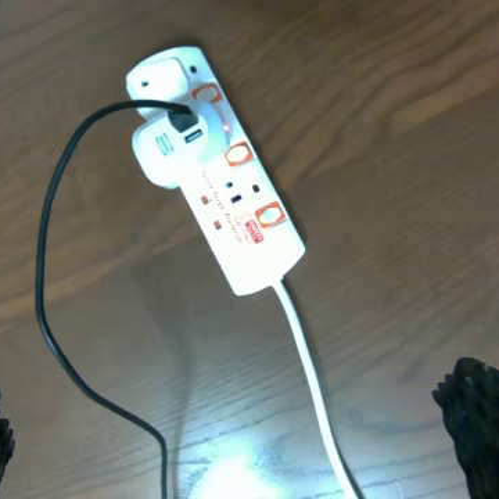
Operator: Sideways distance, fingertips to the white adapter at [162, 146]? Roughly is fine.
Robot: Approximately 3 cm left.
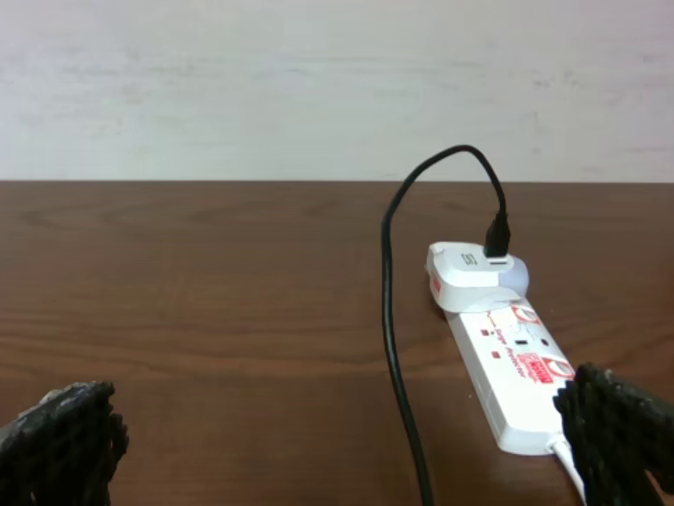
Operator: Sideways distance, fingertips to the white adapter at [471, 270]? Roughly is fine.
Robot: Approximately 11 cm right.
